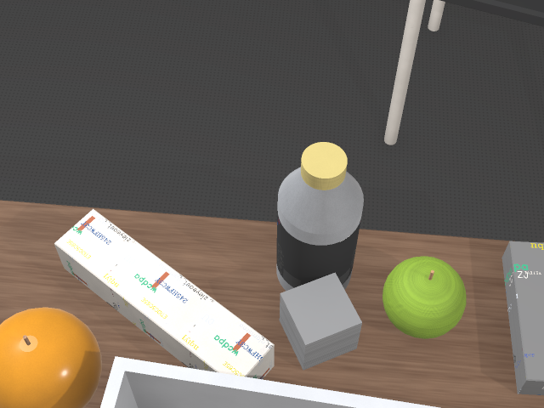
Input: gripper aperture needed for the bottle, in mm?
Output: 58
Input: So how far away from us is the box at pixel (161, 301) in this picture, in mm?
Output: 597
